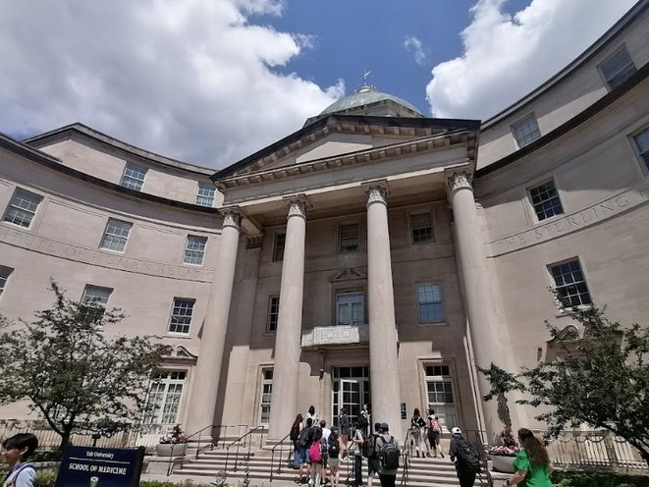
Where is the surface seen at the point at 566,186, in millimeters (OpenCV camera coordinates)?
(11011, -2618, 17005)

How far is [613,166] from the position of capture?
610 inches

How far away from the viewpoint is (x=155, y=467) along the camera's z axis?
1319 cm

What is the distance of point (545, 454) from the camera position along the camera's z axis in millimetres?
4860

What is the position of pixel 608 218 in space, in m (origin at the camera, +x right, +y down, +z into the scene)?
(11.47, -1.01, 15.06)

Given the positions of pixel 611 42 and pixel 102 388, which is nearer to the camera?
pixel 102 388

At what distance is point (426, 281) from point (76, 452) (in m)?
16.3

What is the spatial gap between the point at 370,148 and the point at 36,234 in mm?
18196

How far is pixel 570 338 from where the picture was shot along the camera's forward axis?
12950 millimetres

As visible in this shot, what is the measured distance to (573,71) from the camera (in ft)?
62.1

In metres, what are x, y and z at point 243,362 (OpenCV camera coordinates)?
(-4.28, 6.36, 20.06)

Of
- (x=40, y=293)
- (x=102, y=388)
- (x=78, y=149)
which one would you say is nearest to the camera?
(x=102, y=388)

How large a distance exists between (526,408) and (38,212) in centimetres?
2585

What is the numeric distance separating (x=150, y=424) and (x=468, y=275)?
16.5 meters

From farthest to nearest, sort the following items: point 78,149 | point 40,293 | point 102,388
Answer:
point 78,149 > point 40,293 > point 102,388

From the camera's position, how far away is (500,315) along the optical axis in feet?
56.4

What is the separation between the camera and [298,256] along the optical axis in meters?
18.1

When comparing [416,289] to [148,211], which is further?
[148,211]

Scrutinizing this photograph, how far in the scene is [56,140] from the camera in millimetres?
23897

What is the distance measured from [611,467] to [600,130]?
1319cm

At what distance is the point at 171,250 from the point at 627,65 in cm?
2577

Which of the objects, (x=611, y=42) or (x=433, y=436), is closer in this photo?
(x=433, y=436)

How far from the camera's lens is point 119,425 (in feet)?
43.6
